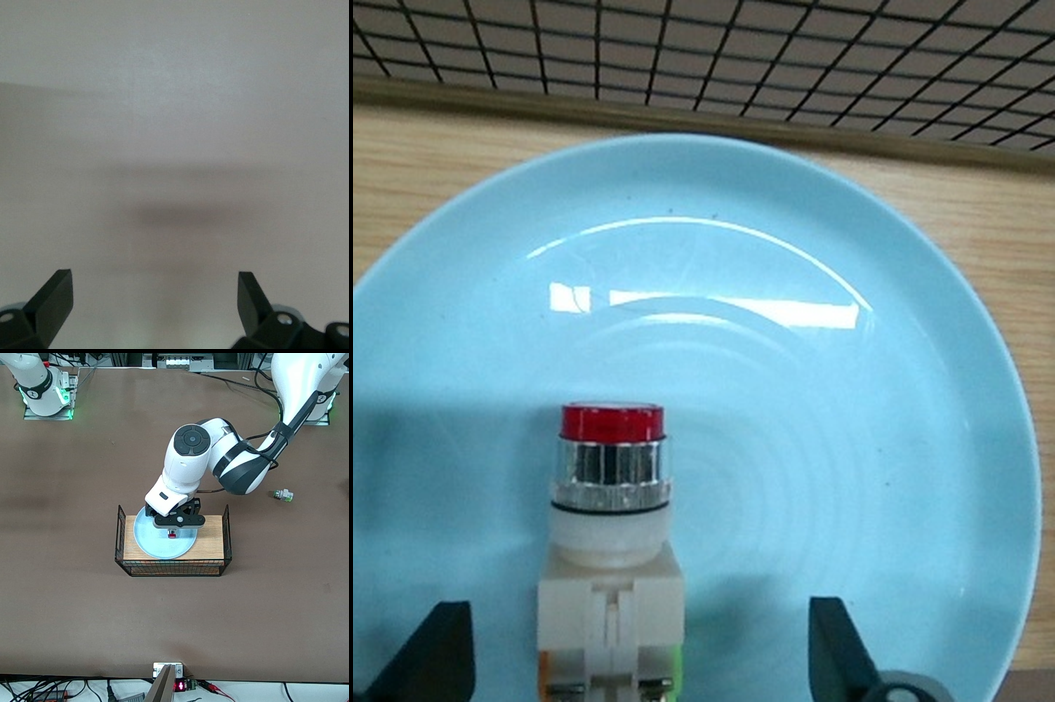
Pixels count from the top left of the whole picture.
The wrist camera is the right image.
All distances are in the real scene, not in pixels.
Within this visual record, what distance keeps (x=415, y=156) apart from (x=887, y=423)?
14.3 cm

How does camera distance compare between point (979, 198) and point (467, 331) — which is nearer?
point (467, 331)

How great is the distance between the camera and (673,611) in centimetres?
14.8

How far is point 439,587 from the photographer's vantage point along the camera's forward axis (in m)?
0.165

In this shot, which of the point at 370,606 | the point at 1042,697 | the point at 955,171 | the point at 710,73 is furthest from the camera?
the point at 1042,697

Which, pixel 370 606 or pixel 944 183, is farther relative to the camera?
pixel 944 183

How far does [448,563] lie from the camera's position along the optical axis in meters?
0.166

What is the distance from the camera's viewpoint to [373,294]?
14.7 centimetres

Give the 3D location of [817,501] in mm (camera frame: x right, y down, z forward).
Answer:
(32, 42, 188)

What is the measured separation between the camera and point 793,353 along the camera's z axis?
0.184 meters

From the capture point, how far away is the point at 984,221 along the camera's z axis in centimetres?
20.5

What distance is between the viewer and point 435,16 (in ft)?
0.540

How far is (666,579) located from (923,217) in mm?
127

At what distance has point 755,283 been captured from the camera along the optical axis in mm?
180

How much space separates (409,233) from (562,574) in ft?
0.266

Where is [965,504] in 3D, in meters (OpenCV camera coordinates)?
(0.075, 0.044, 0.194)

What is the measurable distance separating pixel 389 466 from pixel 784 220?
0.117 m

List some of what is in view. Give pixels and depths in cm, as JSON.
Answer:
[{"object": "red button", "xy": [612, 553], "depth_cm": 14.7}]
